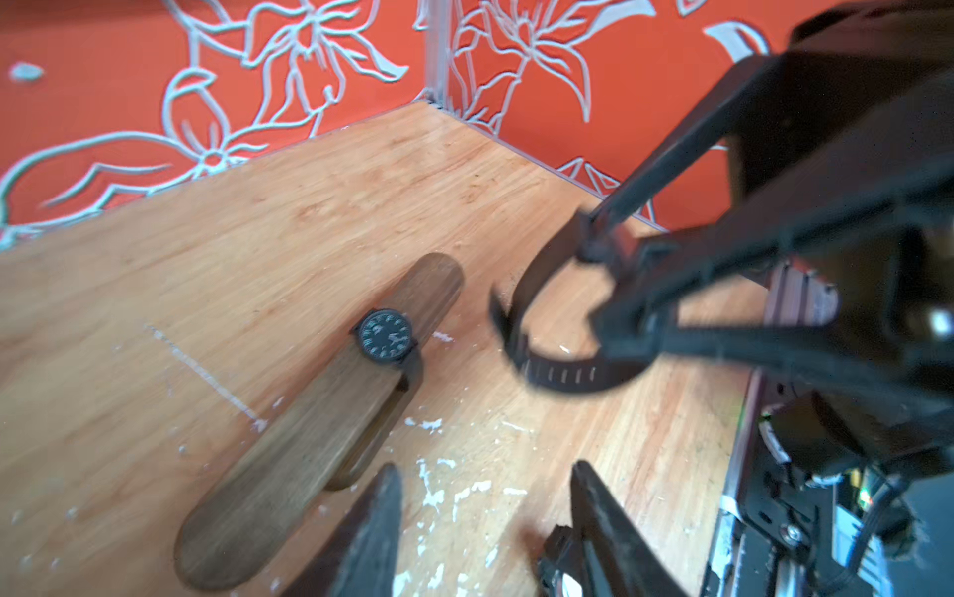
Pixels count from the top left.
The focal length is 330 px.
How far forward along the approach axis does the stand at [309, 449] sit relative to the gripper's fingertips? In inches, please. The gripper's remaining advance to be level with the stand at [309, 449] is 3.8 in.
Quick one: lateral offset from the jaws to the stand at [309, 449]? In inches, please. The lateral move that lines the hand up with the stand at [309, 449] is 4.7 in left.
